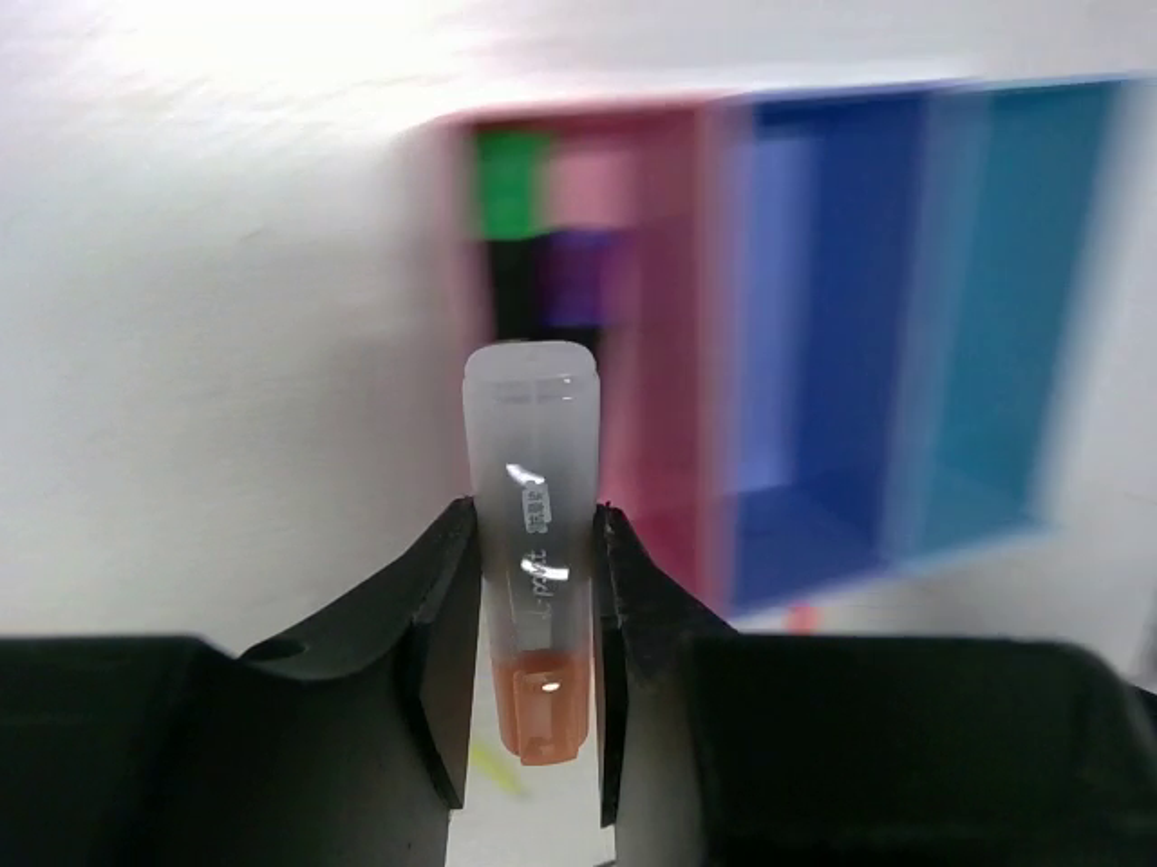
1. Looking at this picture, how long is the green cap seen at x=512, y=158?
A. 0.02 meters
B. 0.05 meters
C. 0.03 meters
C
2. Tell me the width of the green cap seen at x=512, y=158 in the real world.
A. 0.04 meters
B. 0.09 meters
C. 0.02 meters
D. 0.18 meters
C
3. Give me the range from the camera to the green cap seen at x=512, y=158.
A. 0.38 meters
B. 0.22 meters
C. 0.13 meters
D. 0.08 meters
B
